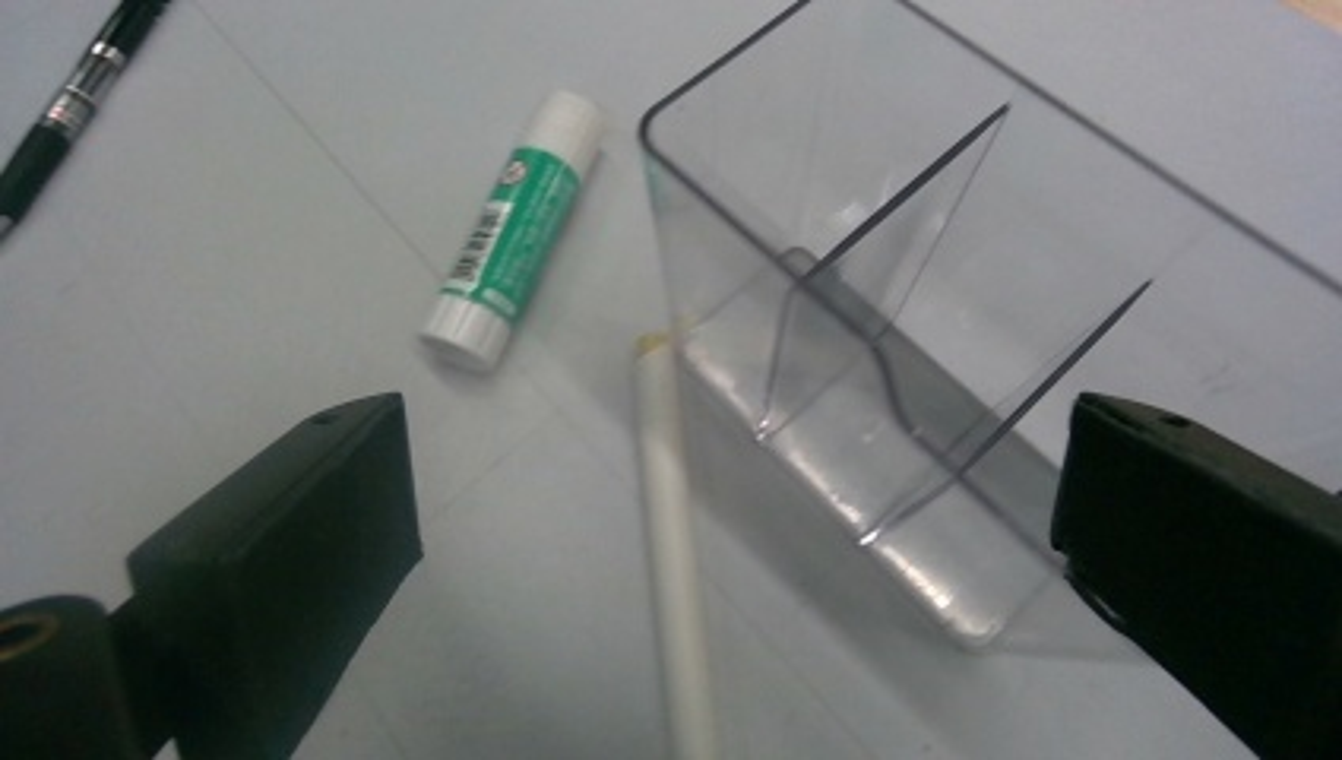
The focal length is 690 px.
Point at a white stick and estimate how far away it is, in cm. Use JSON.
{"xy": [688, 682], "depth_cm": 17.8}
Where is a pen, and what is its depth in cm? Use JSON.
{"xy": [71, 109], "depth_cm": 27.1}
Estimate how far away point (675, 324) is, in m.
0.23
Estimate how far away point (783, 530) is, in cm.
20.1
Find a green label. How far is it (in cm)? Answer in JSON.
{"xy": [495, 270], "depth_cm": 20.9}
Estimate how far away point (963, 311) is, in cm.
22.1
